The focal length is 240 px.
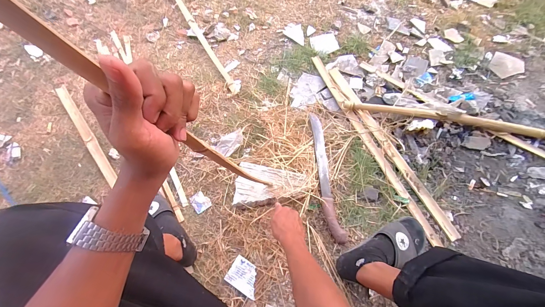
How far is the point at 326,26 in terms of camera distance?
1050mm

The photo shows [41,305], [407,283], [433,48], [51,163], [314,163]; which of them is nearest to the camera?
[41,305]

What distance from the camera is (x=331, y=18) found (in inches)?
42.05

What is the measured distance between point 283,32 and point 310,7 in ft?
0.666

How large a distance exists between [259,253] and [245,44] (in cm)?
82.1

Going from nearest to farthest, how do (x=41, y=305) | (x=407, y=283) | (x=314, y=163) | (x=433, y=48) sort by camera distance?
(x=41, y=305) < (x=407, y=283) < (x=314, y=163) < (x=433, y=48)

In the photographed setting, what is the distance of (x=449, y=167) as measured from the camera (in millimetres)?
783

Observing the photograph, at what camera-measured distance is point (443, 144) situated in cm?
81.3

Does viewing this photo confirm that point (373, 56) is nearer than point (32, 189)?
No

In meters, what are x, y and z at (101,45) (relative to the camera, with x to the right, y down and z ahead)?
(-0.718, -0.454, 1.017)

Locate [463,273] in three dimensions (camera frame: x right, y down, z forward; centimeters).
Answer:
(32.1, 20.0, 40.5)

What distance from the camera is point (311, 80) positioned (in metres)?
0.924

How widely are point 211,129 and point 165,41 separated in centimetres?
49.7

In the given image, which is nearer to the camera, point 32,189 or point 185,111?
point 185,111

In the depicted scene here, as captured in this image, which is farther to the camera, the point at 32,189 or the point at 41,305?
the point at 32,189

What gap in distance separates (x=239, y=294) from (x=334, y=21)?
109.7cm

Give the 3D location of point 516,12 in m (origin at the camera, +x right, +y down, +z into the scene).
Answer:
(1.098, -0.634, 1.087)

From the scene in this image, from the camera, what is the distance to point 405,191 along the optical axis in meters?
0.739

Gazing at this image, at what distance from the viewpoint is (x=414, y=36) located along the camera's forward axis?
101.2cm

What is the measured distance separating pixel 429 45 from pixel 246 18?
0.783 meters

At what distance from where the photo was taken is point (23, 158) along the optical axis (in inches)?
33.41

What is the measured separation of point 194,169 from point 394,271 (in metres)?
0.618

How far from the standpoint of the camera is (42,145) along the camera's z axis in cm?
86.7
